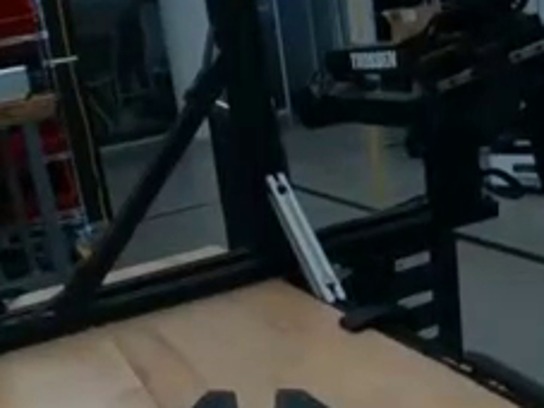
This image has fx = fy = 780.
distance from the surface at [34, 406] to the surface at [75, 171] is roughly three hundred fifty-five centimetres
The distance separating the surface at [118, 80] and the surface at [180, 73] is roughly thirty-eight centimetres.
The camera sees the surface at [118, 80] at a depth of four hundred seventy-four centimetres.
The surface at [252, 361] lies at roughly sixty-two centimetres from the camera.
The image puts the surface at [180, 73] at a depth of four hundred seventy-five centimetres.
